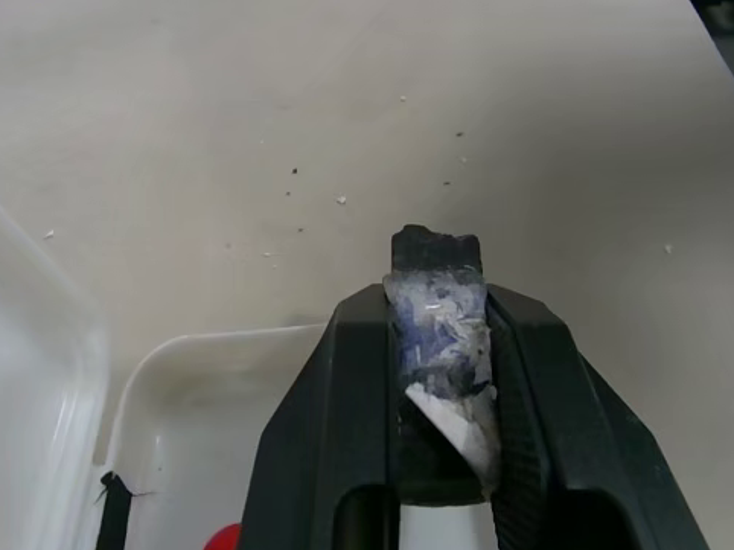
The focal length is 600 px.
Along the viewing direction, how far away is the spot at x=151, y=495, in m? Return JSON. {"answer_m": 0.157}
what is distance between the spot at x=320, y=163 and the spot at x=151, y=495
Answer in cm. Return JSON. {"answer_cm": 12.8}
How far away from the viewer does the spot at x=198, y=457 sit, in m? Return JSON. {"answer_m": 0.161}
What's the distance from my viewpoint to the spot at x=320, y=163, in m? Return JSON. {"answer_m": 0.229}
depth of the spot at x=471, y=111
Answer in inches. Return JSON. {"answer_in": 9.4}
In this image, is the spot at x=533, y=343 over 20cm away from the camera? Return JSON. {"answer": false}
